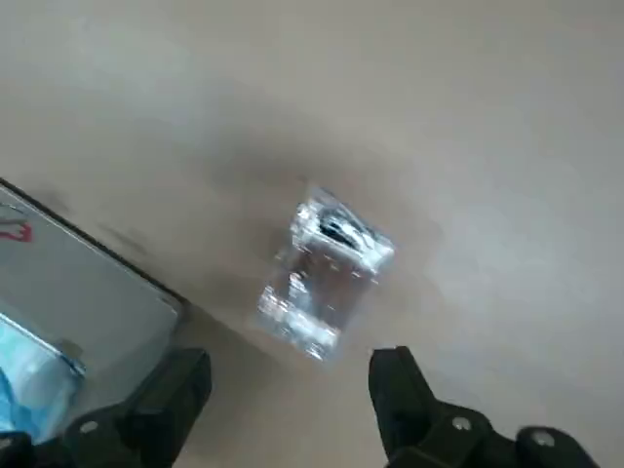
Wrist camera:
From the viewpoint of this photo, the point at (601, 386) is 26.6 centimeters away.
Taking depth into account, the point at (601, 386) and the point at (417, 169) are 20.2 centimeters apart.
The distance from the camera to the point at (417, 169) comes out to 26.5 centimeters.
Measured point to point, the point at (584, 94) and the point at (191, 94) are 27.2 centimeters apart.
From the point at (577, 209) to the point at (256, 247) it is 22.7 centimeters.
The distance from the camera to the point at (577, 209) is 25.5 centimeters.
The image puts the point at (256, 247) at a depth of 28.6 centimeters.
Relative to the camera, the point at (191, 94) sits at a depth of 27.9 centimeters.
